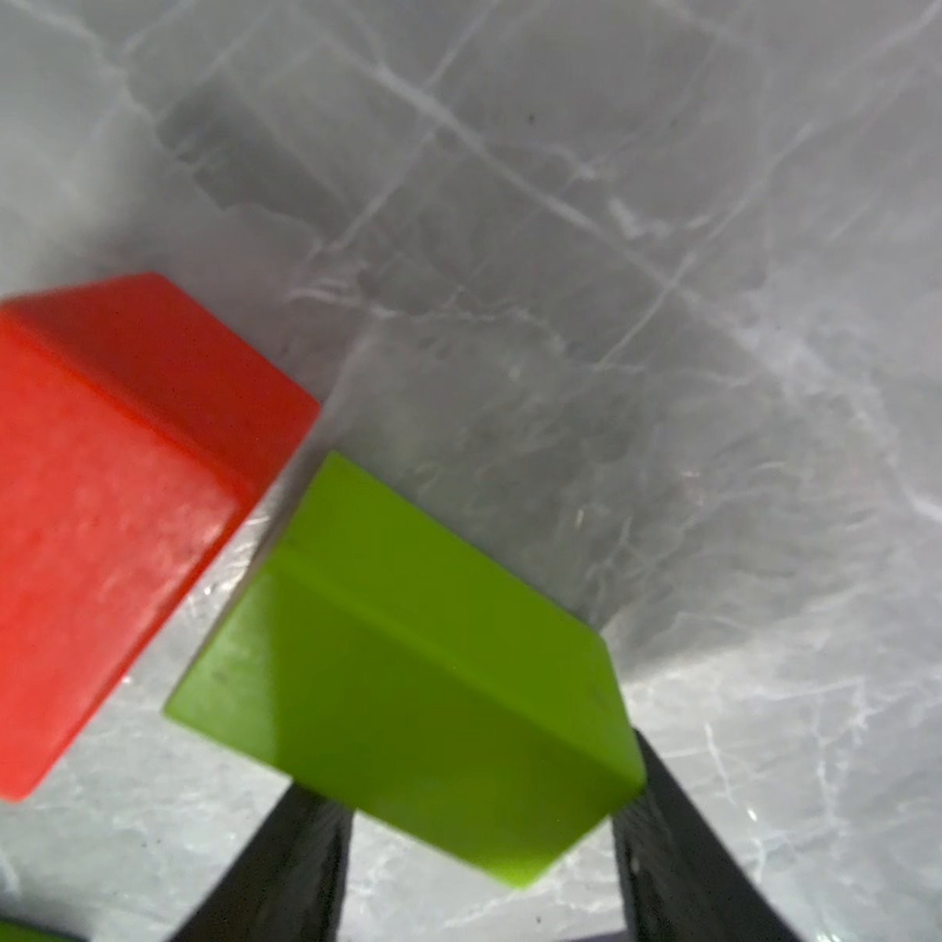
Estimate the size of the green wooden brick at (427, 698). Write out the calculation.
Actual span ≈ 5.8 cm
Edges: (249, 582), (605, 815)
Apparent span = √((605 − 249)² + (815 − 582)²) = 425 px
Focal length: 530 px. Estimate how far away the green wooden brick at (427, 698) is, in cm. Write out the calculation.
Depth = focal length × actual span / apparent span = 530 × 5.8 / 425 = 7.2 cm
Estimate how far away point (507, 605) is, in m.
0.085
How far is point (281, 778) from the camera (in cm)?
11.3
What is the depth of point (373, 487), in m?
0.085
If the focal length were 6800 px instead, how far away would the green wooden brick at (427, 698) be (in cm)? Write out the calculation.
Depth = focal length × actual span / apparent span = 6800 × 5.8 / 425 = 92.8 cm
